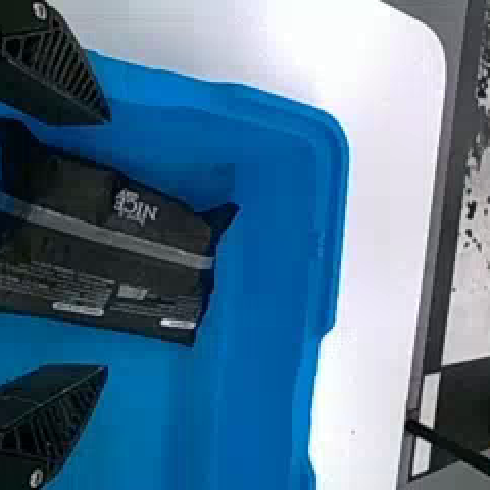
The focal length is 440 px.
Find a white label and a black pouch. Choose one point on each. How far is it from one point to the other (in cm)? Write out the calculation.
White label: pixel (62, 307), depth ≈ 21.1 cm
Black pouch: pixel (90, 256), depth ≈ 21.3 cm
Difference in the image plane ≈ 2.8 cm
Depth difference = 21.3 - 21.1 = 0.2 cm
Total distance = √(difference in the image plane² + depth difference²) = √(2.8² + 0.2²) = 2.8 cm
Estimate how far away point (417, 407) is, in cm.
171.2
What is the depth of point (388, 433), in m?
0.408
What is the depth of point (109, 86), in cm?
18.3
